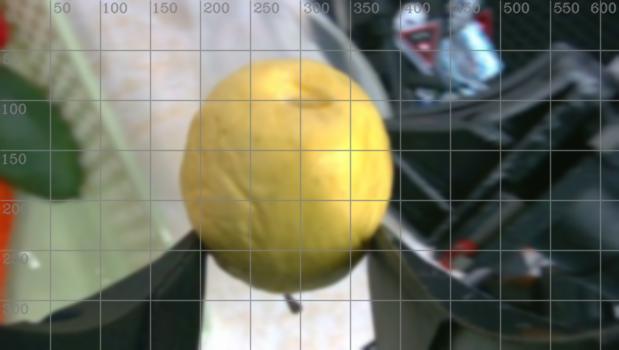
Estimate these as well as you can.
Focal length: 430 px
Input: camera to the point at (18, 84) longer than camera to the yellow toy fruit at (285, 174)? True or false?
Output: true
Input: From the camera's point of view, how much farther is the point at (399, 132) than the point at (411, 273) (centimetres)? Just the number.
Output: 10.7
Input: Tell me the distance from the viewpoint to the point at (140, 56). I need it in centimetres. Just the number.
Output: 34.0
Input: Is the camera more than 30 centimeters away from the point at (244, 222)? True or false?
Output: false
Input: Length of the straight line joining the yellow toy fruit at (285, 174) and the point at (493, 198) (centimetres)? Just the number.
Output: 10.6
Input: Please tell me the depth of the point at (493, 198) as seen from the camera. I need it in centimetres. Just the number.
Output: 17.8
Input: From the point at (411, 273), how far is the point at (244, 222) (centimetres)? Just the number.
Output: 4.5
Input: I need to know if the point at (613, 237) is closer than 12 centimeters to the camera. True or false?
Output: false
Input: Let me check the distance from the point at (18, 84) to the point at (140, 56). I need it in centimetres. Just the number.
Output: 11.8
